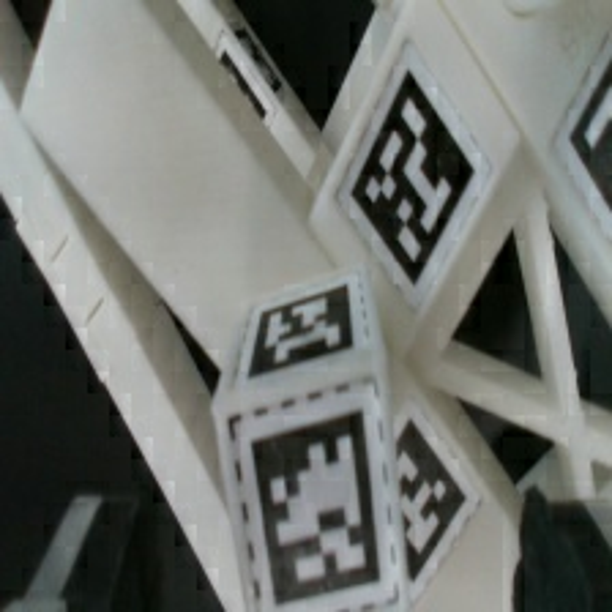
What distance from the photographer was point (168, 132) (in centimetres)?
9.9

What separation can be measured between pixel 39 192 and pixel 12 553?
0.132 metres

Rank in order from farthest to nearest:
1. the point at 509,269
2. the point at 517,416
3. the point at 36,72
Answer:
the point at 509,269, the point at 517,416, the point at 36,72

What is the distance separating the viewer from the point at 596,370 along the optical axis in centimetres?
21.1

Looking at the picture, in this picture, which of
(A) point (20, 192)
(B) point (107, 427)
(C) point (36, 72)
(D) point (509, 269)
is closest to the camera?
(C) point (36, 72)

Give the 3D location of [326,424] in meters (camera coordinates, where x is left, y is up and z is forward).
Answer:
(-0.003, -0.012, 0.074)

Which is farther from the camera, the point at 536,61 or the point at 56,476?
the point at 56,476

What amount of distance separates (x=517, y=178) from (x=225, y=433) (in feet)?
0.257

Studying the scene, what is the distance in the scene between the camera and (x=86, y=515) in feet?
0.248

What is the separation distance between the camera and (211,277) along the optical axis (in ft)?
0.343

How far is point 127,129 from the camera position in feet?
0.325

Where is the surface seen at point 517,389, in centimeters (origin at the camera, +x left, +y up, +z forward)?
(-5.8, -1.4, 12.1)

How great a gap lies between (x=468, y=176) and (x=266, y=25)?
11.9 cm

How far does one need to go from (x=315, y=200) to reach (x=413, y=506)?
0.053 m

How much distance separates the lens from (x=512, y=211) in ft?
0.355

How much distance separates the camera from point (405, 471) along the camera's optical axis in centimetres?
11.3

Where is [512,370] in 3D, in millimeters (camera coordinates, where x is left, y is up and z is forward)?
(-59, -11, 126)

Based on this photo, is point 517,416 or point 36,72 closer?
point 36,72

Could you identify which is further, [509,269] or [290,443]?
[509,269]

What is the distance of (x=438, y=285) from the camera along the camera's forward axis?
10.4cm

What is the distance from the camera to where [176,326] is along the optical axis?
0.716ft

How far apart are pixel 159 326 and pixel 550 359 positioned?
16.5cm

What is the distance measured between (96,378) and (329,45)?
14.9 cm
